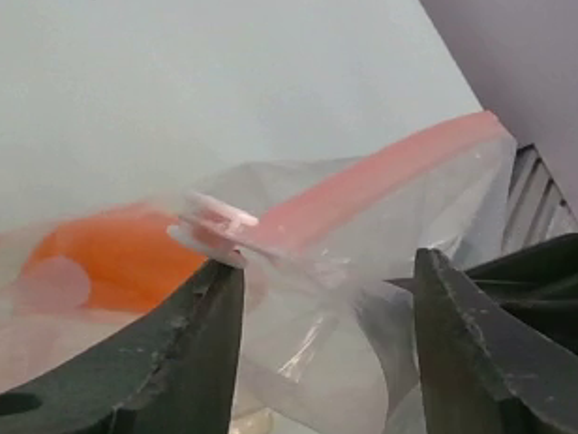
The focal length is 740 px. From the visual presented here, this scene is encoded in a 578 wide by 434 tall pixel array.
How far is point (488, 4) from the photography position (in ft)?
2.443

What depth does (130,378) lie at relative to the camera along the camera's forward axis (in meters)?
0.085

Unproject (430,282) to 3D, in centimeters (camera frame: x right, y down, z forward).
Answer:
(2.4, 1.1, 12.4)

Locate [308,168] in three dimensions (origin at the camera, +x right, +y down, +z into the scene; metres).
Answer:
(0.014, -0.035, 0.509)

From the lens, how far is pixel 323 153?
53.7cm

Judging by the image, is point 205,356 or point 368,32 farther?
point 368,32

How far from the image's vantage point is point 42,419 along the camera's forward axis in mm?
68

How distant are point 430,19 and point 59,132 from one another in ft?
1.689

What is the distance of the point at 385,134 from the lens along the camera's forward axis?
0.603m

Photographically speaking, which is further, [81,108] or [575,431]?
[81,108]

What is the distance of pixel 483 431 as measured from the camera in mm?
80

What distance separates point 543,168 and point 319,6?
369mm

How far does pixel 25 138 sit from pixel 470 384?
32.5 centimetres

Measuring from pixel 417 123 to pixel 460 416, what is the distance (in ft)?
1.876

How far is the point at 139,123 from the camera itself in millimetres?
422

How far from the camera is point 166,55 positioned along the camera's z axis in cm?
45.1

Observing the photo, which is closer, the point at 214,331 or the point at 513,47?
the point at 214,331
